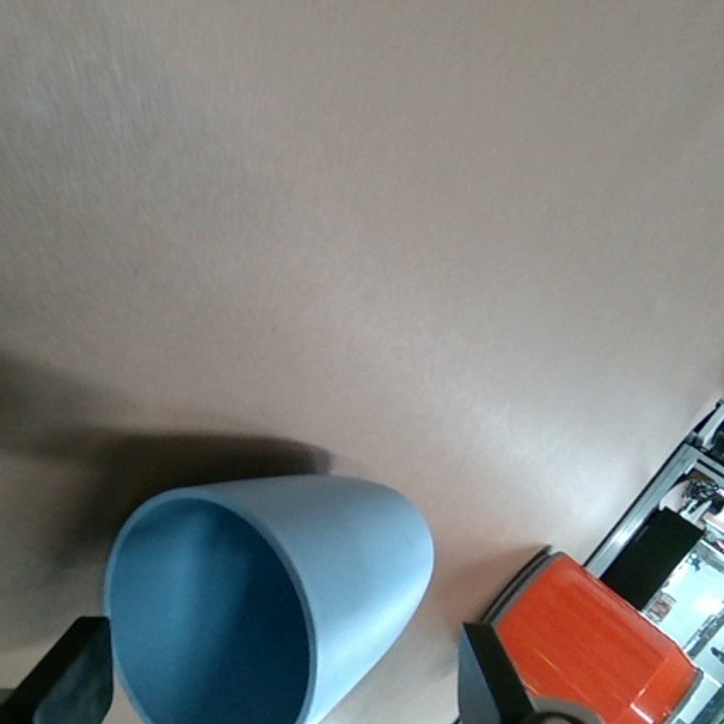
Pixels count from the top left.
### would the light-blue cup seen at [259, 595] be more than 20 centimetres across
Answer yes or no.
no

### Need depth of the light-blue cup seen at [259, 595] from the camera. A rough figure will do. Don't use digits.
twenty-four centimetres

